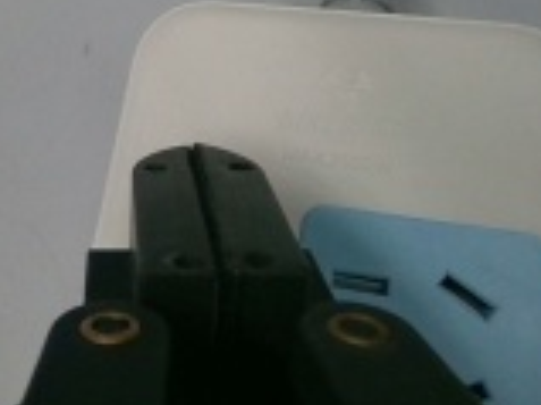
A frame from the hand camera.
Which one's nearer, point (219, 8) or point (32, 120)?
Answer:
Point (219, 8).
i need the depth for point (461, 246)
A rough figure will do.
Answer:
11 cm.
distance camera point (103, 25)
A rough figure will do.
Answer:
15 cm.
Is point (280, 311) farther from the camera than point (83, 15), or is it the other way around?
Answer:
Point (83, 15).
camera to point (86, 399) distance pls
A rough figure will do.
Answer:
6 cm.
